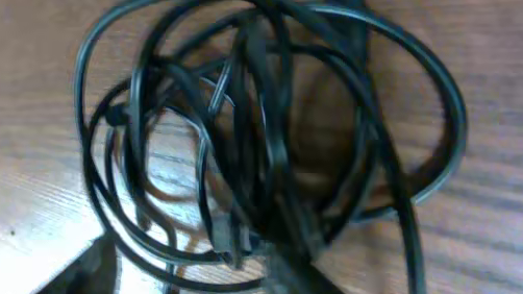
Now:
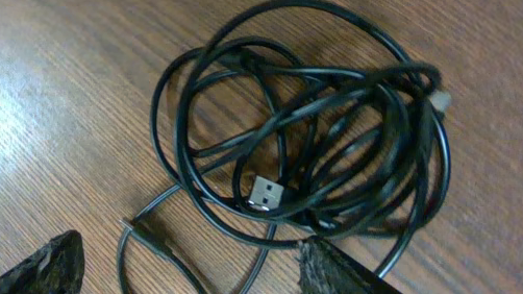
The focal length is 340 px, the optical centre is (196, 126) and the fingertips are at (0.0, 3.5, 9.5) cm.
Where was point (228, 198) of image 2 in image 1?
[207, 252]
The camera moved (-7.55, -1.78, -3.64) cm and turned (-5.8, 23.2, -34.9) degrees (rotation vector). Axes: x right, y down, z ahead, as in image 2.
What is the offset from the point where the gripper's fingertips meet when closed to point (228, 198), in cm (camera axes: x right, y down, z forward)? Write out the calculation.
In image 1: (207, 252)
Lens distortion: small
Without the rotation = (207, 252) rotated by (5.8, -23.2, 34.9) degrees = (1, 167)
Disparity in x = 1 - 228 = -227 px
Pixels from centre = 1 - 196 = -195 px
Depth = (focal length * move right - pixels from centre * move ahead) / disparity = (340 * (-7.55) - (-195) * (-3.64)) / (-227) = (-2567 - 709.8) / (-227) = -3276.8 / (-227) = 14.4 cm
Right of the camera = (x - centre x) * depth / focal length = (228 - 196) * 14.4 / 340 = 1.4 cm
Down from the camera = (y - centre y) * depth / focal length = (198 - 126) * 14.4 / 340 = 3.0 cm
Offset = (right, down, depth) - fingertips = (1.4, 3.0, 14.4) - (0.0, 3.5, 9.5) = (1.4, -0.5, 4.9) cm
Would closing now pinch that exact spot? no
